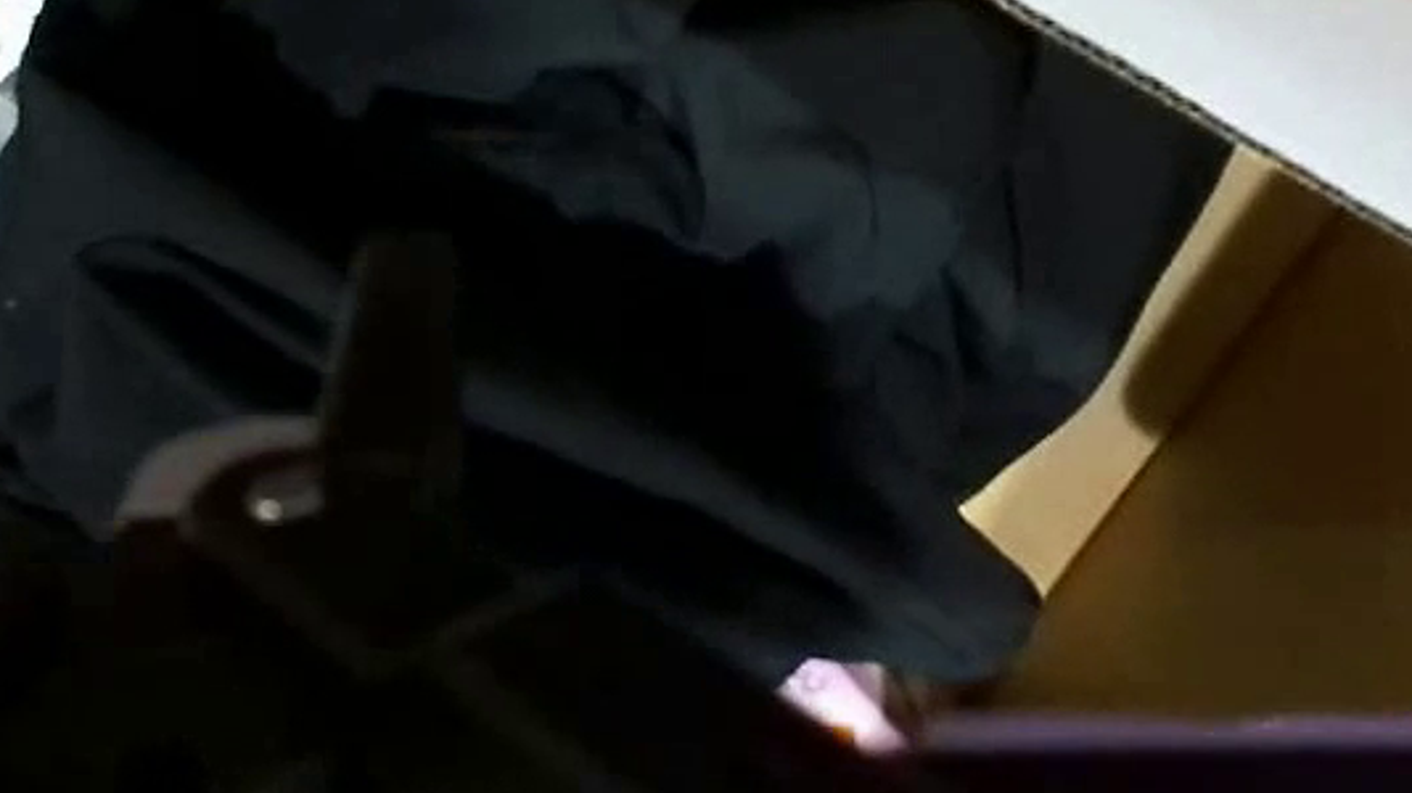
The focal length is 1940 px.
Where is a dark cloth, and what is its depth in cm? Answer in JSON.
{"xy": [485, 22], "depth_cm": 44.3}
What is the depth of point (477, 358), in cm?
39.7
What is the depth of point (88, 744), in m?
0.111
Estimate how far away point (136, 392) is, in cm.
42.6
